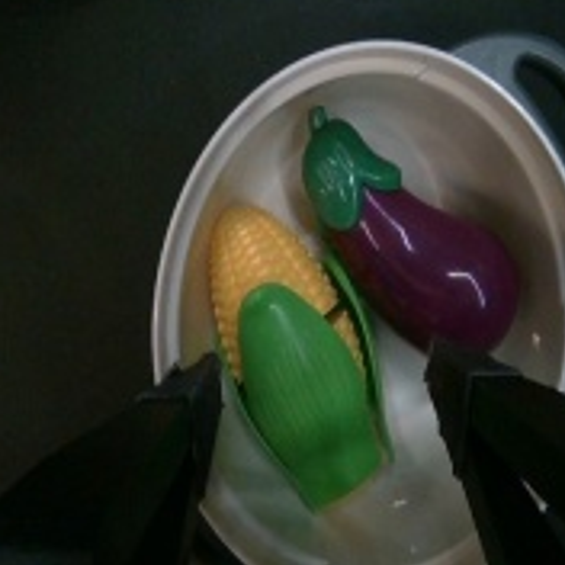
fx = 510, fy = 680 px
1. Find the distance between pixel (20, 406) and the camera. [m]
0.189 m
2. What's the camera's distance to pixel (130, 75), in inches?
7.0 in
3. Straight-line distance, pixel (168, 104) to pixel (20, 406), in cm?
10.0 cm
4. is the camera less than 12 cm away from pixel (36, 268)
no
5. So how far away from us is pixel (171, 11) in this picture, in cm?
17.7 cm
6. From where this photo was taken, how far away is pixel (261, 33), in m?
0.177 m
